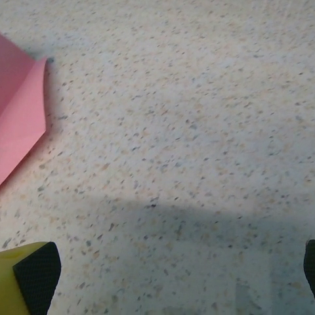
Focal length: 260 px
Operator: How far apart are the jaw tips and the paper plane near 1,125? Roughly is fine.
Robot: approx 7 inches
